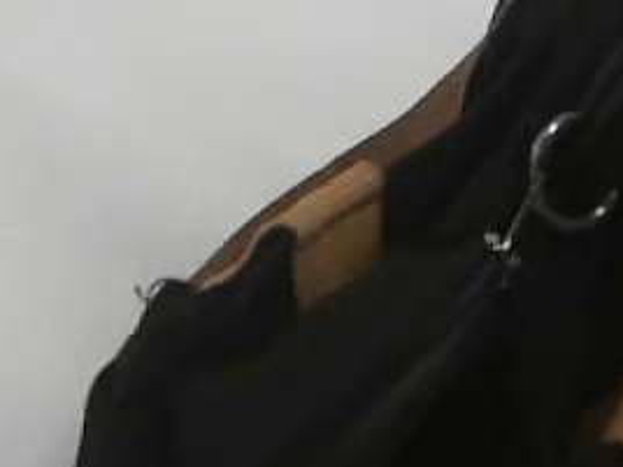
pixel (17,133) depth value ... 486 mm.
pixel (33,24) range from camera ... 543 mm.
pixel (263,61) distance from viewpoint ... 542 mm.
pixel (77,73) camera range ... 521 mm.
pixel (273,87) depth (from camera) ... 528 mm.
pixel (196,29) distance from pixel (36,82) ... 87 mm.
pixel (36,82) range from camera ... 512 mm.
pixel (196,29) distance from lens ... 555 mm.
